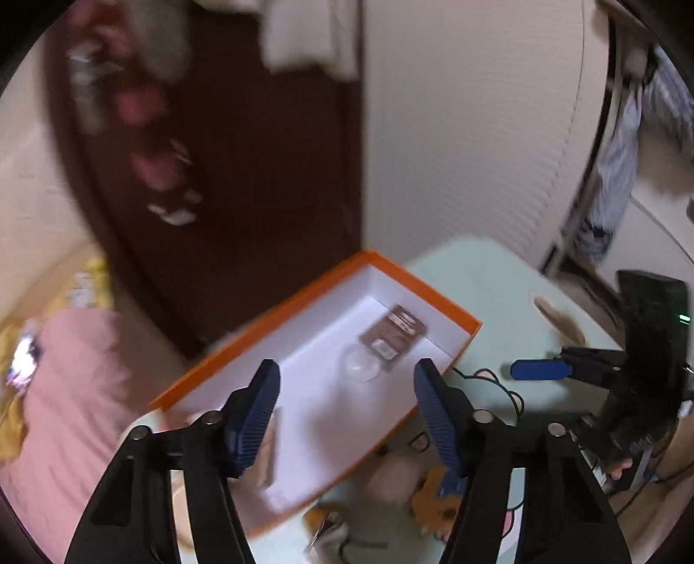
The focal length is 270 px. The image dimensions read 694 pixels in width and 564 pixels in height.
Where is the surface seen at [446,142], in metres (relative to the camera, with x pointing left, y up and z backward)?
(-0.240, 0.363, -0.534)

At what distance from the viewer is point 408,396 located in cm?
21.9

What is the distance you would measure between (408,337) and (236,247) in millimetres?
625

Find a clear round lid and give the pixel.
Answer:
[362, 367]

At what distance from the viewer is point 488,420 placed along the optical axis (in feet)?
0.22

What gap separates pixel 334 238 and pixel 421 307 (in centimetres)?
73.7

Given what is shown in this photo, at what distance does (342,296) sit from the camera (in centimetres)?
25.4

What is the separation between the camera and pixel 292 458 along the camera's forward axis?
0.608 feet

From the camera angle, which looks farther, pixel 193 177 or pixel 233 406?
pixel 193 177

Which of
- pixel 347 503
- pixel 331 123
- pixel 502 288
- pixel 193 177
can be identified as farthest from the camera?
pixel 331 123

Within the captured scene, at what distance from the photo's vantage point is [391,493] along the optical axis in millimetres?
164

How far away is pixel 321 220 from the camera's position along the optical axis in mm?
842

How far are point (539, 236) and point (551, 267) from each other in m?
0.11

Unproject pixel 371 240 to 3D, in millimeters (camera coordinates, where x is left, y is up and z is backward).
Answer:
(-101, 209, -1024)

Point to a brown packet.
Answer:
[393, 336]

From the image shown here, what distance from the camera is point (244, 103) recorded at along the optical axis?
45.6 cm

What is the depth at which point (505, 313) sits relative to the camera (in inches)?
10.73

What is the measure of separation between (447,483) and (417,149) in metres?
0.71

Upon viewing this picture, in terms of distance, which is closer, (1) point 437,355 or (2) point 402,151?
(1) point 437,355
